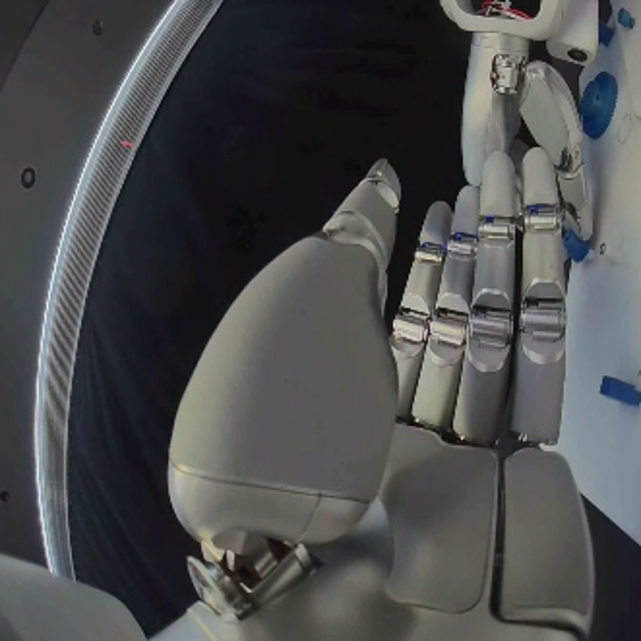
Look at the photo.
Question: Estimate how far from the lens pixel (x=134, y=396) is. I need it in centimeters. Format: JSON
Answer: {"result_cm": 86.7}

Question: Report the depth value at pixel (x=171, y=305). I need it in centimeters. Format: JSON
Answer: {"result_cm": 83.0}

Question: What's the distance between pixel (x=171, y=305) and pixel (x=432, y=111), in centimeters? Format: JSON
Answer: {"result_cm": 93.6}

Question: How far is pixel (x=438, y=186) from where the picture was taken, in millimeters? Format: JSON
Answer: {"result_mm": 555}

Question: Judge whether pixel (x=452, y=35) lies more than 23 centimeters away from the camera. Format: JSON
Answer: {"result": true}

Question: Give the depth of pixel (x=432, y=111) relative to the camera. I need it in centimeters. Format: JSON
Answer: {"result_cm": 56.3}

